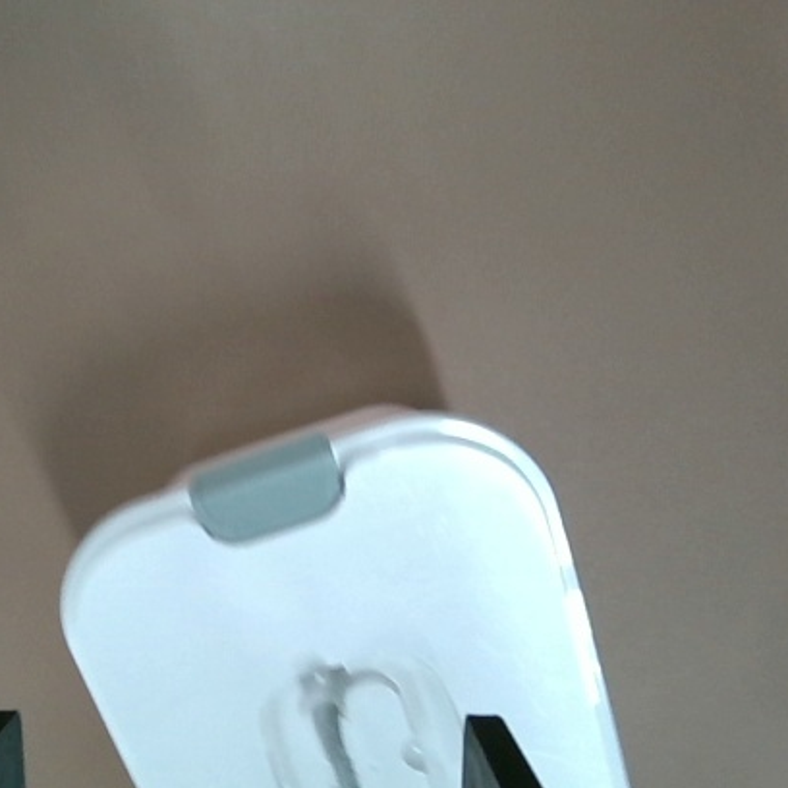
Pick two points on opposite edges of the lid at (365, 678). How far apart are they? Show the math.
Real size ≈ 23.8 cm
Edges: (122, 758), (584, 608)
Size in the image = sqrt((584 - 122)^2 + (758 - 608)^2) = 486 px
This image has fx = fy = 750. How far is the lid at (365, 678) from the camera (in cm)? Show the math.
Depth = focal length * real size / size in the image = 750 * 23.8 / 486 = 36.7 cm
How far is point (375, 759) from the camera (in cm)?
37.6
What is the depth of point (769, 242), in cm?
43.9
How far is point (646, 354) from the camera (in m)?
0.460
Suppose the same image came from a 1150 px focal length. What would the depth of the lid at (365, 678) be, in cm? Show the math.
Depth = focal length * real size / size in the image = 1150 * 23.8 / 486 = 56.3 cm
